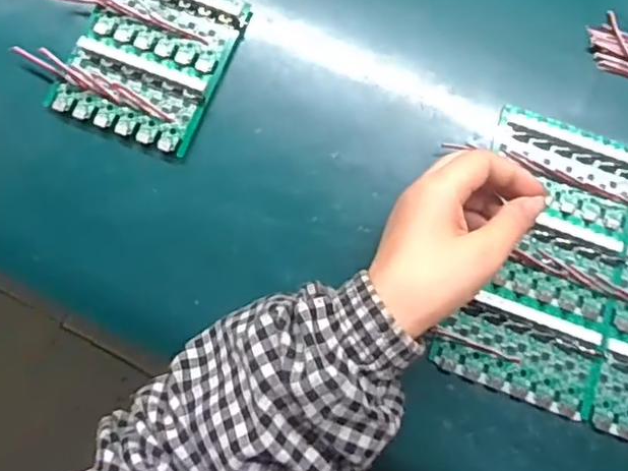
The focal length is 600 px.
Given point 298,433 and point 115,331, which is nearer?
point 298,433

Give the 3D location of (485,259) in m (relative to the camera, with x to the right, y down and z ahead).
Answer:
(0.094, 0.011, 0.332)

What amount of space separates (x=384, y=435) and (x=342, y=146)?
0.623 feet

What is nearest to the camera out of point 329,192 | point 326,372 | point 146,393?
point 326,372

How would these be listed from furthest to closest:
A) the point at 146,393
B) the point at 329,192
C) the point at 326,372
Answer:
the point at 329,192
the point at 146,393
the point at 326,372

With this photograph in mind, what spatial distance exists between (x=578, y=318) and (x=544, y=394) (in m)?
0.054

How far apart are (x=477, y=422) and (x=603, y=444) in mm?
79

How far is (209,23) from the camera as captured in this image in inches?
16.73

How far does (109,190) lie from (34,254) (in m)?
0.063

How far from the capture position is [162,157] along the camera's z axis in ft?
1.377

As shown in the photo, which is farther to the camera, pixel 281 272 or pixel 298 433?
pixel 281 272

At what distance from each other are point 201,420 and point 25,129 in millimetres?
232

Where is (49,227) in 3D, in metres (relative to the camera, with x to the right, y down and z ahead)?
(-0.179, -0.008, 0.419)

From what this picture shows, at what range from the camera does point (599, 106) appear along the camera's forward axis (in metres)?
0.435

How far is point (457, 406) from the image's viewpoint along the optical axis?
405 mm

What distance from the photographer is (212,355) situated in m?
0.390

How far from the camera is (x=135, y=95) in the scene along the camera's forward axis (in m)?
0.418

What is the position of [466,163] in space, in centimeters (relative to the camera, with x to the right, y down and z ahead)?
(8.9, -4.3, 34.5)

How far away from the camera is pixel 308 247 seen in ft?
1.368

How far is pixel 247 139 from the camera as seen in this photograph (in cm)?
42.9

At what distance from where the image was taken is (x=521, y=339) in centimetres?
40.6

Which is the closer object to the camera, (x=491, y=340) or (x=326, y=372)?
(x=326, y=372)

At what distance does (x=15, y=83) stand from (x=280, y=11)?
198 mm
